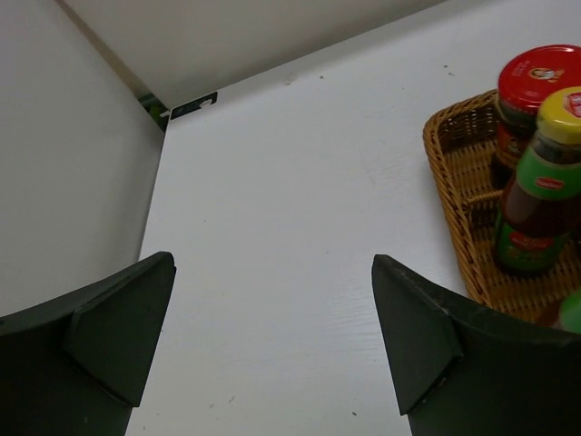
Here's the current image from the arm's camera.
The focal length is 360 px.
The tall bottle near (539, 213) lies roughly 20.9 centimeters from the fingertips.
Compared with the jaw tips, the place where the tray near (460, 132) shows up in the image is higher.
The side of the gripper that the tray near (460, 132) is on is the right.
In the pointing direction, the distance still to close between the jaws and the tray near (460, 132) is 25.5 centimeters.
